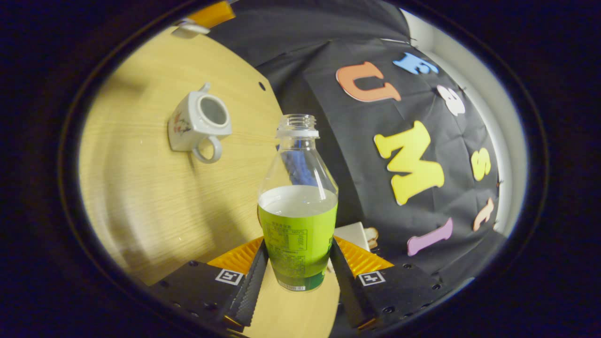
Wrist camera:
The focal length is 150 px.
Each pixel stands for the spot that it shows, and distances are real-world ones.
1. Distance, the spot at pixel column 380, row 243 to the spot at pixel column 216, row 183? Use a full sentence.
The 3D distance between the spot at pixel column 380, row 243 and the spot at pixel column 216, row 183 comes to 71.3 cm.
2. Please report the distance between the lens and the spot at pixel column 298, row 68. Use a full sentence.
Along the camera's viewing axis, the spot at pixel column 298, row 68 is 68.7 cm out.
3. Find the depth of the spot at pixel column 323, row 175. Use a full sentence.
As far as I can tell, the spot at pixel column 323, row 175 is 11.0 cm from the camera.
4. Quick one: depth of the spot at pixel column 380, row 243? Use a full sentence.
The distance between the lens and the spot at pixel column 380, row 243 is 56.6 cm.
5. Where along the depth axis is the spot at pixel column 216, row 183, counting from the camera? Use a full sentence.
From where the picture was taken, the spot at pixel column 216, row 183 is about 20.3 cm away.
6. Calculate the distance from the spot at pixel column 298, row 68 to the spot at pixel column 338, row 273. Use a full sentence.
From the spot at pixel column 298, row 68 to the spot at pixel column 338, row 273 it is 98.2 cm.
